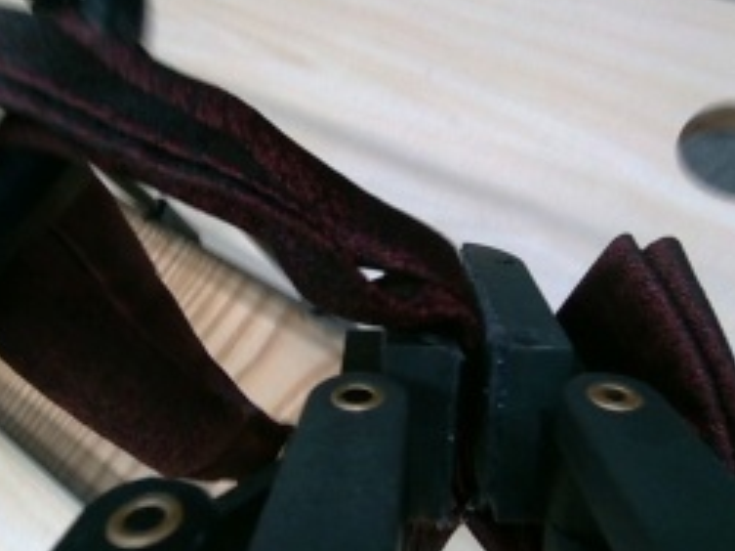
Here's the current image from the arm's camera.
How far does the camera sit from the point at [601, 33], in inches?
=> Around 11.7 in.
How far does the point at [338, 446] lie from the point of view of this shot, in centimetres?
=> The camera is 6.5 cm from the point at [338, 446].
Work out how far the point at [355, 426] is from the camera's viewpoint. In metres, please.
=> 0.068 m or so.
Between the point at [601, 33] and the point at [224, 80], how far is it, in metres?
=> That's roughly 0.196 m.
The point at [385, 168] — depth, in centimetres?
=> Close to 29.2 cm.
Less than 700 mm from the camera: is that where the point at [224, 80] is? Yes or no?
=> Yes
